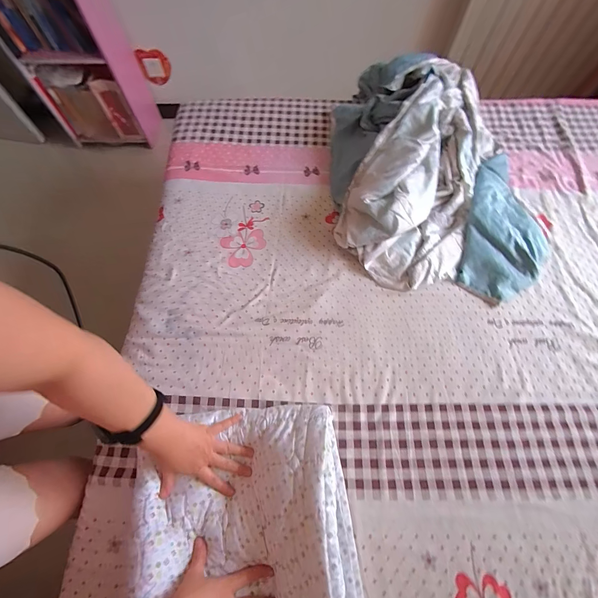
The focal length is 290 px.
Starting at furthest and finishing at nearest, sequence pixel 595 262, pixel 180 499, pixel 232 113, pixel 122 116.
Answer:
1. pixel 122 116
2. pixel 232 113
3. pixel 595 262
4. pixel 180 499

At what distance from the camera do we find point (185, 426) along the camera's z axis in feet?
1.574

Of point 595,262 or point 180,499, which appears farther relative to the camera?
point 595,262

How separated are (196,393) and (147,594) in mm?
303

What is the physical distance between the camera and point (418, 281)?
0.734 m

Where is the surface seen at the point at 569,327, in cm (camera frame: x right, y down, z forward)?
(67.1, 6.9, 71.7)

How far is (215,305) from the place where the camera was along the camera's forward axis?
2.334 ft

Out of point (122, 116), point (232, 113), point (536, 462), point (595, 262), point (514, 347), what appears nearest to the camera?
point (536, 462)

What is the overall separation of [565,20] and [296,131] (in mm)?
1659

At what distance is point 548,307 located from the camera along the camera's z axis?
73.5 cm

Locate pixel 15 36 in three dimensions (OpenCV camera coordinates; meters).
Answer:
(-1.250, -1.155, 1.275)

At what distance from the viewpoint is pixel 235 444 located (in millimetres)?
551

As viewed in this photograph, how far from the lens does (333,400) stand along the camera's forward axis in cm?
63.3

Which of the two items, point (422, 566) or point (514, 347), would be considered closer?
point (422, 566)

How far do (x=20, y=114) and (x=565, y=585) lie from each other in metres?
2.928

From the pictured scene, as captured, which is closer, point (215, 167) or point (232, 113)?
point (215, 167)

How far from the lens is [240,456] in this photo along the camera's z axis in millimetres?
551

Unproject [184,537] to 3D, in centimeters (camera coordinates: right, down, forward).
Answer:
(-19.0, 39.8, 48.2)

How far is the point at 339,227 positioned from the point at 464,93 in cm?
64.9

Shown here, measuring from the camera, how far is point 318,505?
444mm

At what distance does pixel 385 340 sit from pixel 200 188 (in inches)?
27.11

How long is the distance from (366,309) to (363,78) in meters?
0.895

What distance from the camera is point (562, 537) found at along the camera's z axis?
53.5cm
